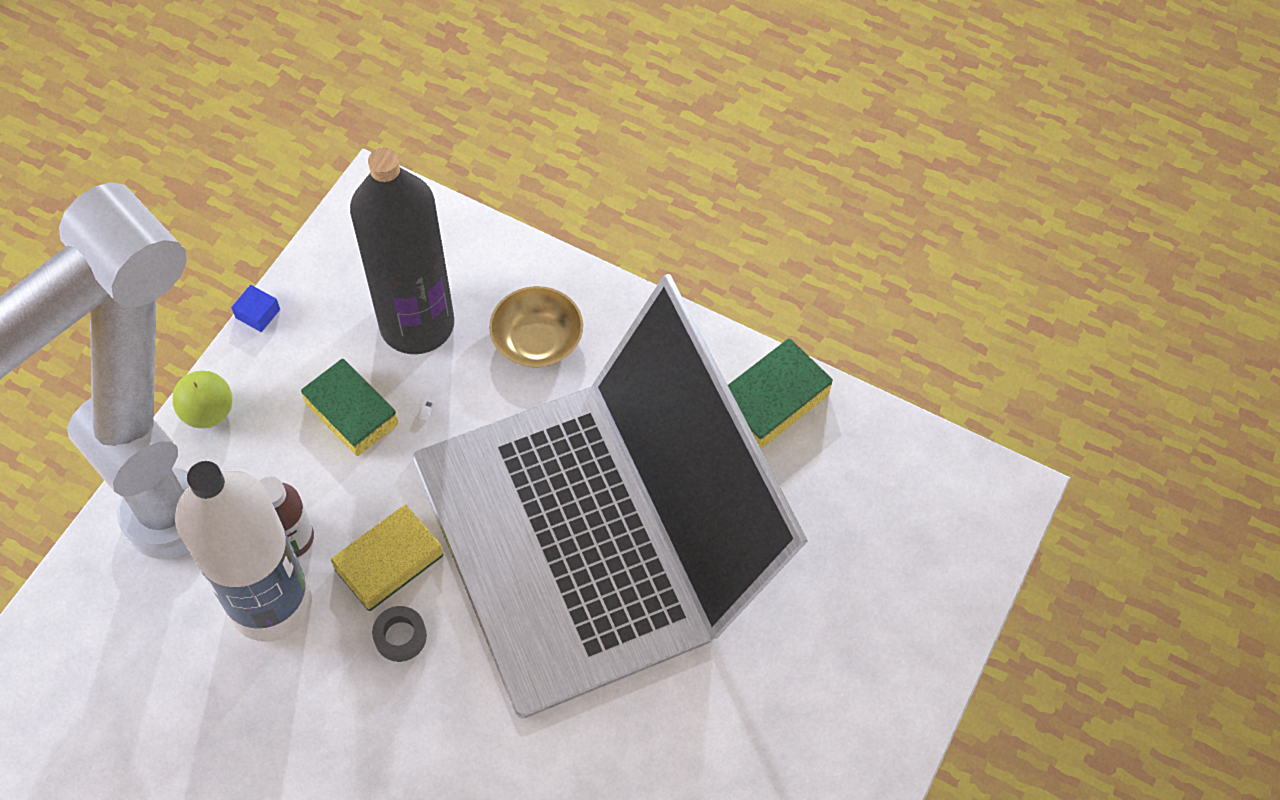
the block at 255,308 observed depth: 6.0 feet
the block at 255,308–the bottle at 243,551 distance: 1.5 feet
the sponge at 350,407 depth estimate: 5.8 feet
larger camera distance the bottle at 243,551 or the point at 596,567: The point at 596,567
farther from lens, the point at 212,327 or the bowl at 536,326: The point at 212,327
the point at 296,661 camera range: 5.4 feet
